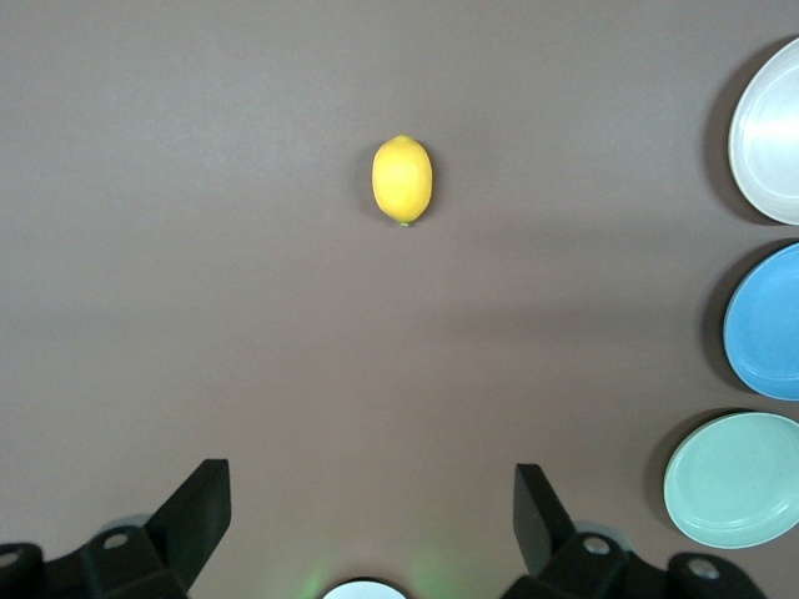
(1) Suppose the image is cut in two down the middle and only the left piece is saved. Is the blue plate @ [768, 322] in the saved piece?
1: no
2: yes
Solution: 1: no
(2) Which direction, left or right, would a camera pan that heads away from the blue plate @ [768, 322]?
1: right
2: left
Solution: 2: left
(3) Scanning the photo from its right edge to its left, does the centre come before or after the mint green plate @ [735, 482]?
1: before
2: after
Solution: 2: after
